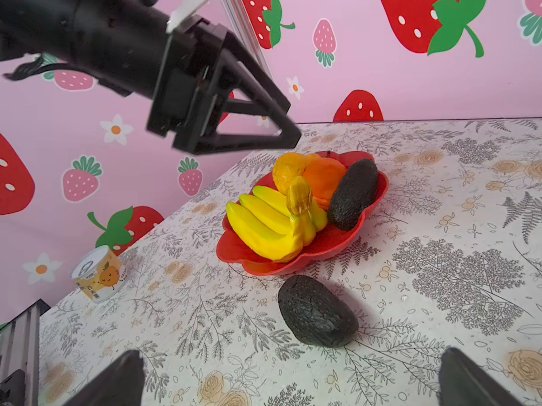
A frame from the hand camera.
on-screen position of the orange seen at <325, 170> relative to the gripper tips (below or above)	above
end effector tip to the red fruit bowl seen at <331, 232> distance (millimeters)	316
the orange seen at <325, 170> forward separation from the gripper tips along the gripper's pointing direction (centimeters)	31.6
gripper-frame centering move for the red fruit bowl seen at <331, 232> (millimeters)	57 right, 138 down
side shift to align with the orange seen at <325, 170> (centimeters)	4.9 right
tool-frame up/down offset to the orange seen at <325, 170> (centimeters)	7.0 down
